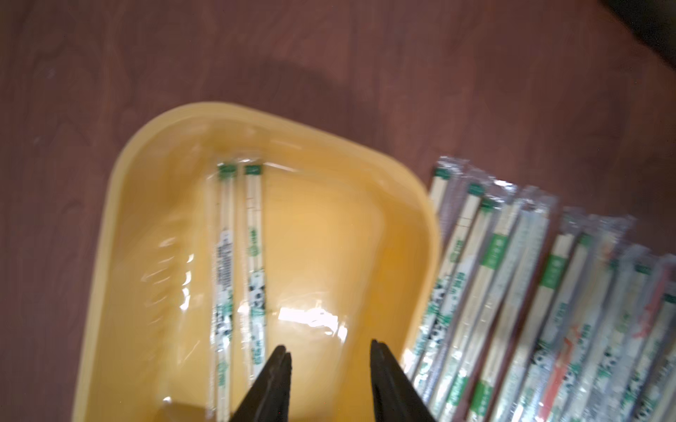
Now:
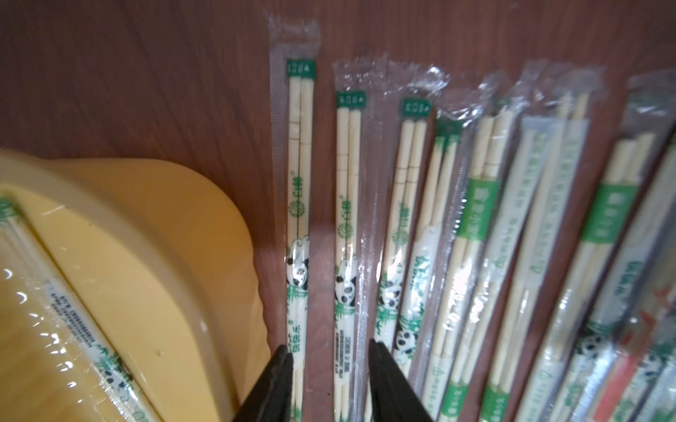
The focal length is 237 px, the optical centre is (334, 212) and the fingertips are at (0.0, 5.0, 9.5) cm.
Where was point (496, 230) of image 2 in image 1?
[502, 266]
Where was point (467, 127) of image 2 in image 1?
[497, 206]
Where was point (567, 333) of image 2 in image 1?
[529, 344]
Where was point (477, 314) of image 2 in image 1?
[483, 321]
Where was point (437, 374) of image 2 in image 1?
[452, 364]
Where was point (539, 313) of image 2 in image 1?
[516, 326]
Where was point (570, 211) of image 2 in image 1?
[536, 265]
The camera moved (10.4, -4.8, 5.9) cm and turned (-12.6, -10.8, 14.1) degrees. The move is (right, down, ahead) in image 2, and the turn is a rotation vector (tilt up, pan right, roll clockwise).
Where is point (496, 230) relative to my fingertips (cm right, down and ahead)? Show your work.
In image 1: (502, 266)
Lens distortion: small
Corrected for the turn = (502, 266) rotated by (12.6, 10.8, -14.1) degrees = (582, 163)
Disparity in x = 582 - 496 = 86 px
Pixels from centre = 582 - 334 = 248 px
Depth = (focal length * move right - pixels from centre * move ahead) / disparity = (237 * 10.4 - 248 * 5.9) / 86 = (2464.8 - 1463.2) / 86 = 1001.6 / 86 = 11.6 cm
Right of the camera = (x - centre x) * depth / focal length = (496 - 334) * 11.6 / 237 = 7.9 cm
Down from the camera = (y - centre y) * depth / focal length = (230 - 212) * 11.6 / 237 = 0.9 cm
From the fingertips = (right, down, depth) - fingertips = (7.9, 0.9, 11.6) - (0.0, 5.0, 9.5) = (7.9, -4.1, 2.1) cm
Between the fingers? no
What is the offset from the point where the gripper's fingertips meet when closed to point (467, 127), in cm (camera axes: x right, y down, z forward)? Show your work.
In image 1: (497, 206)
Lens distortion: small
Corrected for the turn = (497, 206) rotated by (12.6, 10.8, -14.1) degrees = (570, 91)
Disparity in x = 570 - 467 = 103 px
Pixels from centre = 570 - 334 = 236 px
Depth = (focal length * move right - pixels from centre * move ahead) / disparity = (237 * 10.4 - 236 * 5.9) / 103 = (2464.8 - 1392.4) / 103 = 1072.4 / 103 = 10.4 cm
Right of the camera ≈ 5.8 cm
Down from the camera ≈ -3.5 cm
From the fingertips = (right, down, depth) - fingertips = (5.8, -3.5, 10.4) - (0.0, 5.0, 9.5) = (5.8, -8.5, 0.9) cm
Between the fingers? no
